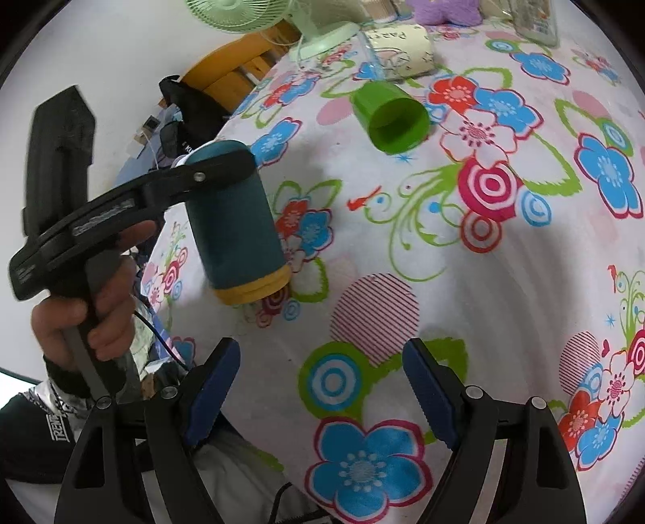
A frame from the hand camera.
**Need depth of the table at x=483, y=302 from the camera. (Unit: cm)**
12.0 centimetres

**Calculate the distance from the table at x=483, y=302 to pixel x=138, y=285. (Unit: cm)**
138.8 centimetres

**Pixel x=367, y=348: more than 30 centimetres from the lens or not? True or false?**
false

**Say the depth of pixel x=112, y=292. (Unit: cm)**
11.5 centimetres

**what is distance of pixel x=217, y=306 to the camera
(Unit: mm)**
237 millimetres

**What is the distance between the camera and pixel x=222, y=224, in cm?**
14.1 centimetres

